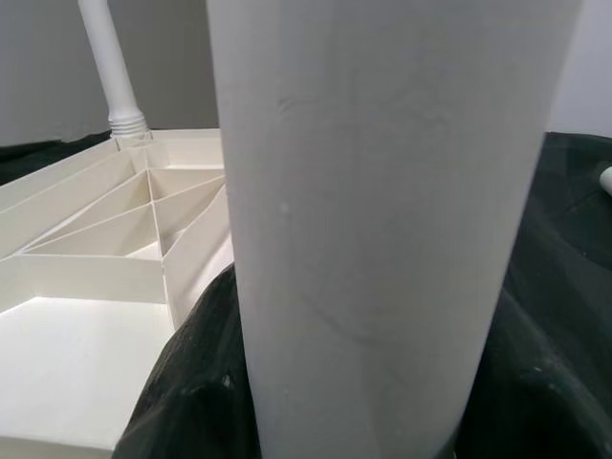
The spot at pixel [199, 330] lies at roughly 63mm from the camera.
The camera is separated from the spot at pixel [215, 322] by 64mm.
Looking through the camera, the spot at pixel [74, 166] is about 394mm away.
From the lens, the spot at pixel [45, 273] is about 243mm away.
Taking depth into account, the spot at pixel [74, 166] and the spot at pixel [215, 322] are 405mm apart.
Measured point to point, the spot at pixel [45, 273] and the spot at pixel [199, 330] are 232mm apart.
